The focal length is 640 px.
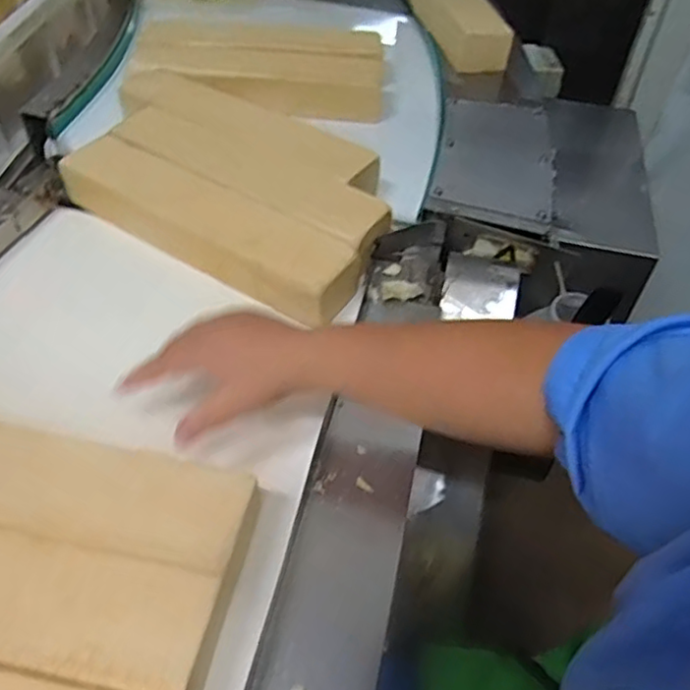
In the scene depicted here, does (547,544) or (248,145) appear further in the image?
(248,145)

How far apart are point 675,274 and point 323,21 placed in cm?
85.1

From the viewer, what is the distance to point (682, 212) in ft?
3.944

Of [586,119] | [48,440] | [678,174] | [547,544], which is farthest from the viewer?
[678,174]

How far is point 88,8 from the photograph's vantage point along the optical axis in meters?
1.089

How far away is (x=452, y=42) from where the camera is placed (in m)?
0.984

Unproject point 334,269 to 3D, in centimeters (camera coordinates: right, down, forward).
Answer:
(-1.0, -7.3, 62.0)

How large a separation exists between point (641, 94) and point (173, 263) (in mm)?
827

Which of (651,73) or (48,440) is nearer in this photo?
(48,440)

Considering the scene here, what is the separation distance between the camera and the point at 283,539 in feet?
1.616

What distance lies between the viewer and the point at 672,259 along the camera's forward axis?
126.9cm

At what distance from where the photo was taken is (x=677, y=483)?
12.10 inches

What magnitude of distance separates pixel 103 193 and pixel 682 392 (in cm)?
60.0

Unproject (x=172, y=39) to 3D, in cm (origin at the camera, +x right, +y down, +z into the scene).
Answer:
(-25.8, -45.7, 95.8)

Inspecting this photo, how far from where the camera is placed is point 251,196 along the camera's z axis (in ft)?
2.266

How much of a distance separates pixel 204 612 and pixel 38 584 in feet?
0.356

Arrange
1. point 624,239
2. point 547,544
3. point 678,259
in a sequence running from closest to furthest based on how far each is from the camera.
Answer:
point 547,544 → point 624,239 → point 678,259

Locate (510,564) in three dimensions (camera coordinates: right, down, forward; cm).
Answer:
(15.9, 21.1, 61.4)

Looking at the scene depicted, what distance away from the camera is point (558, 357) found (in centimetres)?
41.7

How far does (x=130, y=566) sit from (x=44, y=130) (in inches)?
25.75

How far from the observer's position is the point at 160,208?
669 mm

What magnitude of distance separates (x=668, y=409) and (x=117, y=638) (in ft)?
1.129

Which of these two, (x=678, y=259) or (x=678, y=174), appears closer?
(x=678, y=174)
